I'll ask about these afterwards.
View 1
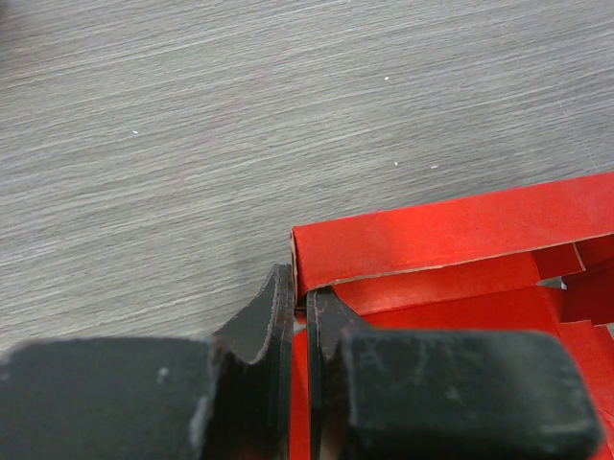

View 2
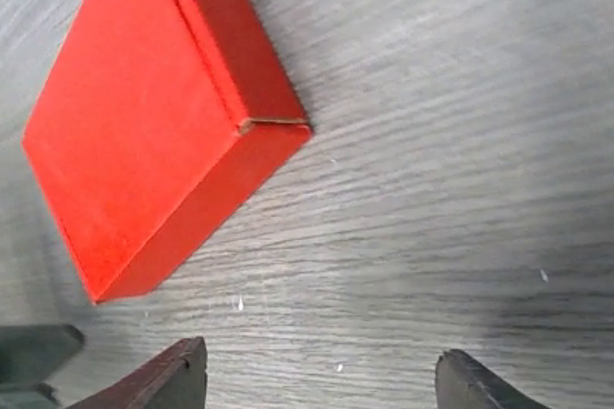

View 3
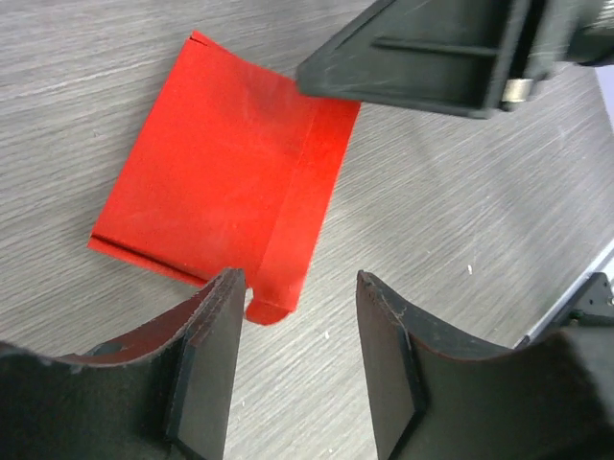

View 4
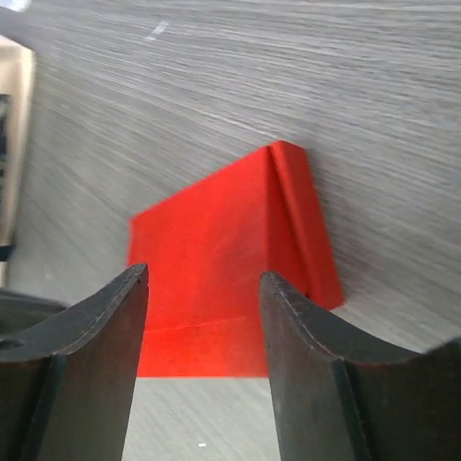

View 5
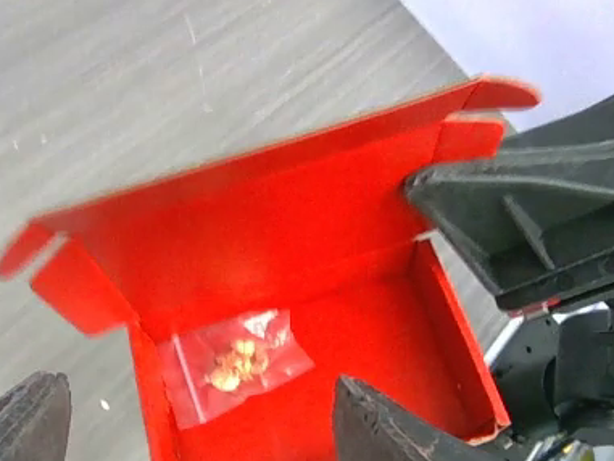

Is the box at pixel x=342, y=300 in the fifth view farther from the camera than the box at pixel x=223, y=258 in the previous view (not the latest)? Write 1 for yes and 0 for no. 1
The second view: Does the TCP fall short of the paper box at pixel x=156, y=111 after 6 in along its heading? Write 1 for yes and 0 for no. 0
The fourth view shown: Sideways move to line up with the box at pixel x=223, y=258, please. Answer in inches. Right by 0.4 in
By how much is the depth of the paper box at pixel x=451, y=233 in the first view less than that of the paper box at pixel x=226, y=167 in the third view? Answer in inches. 3.0 in
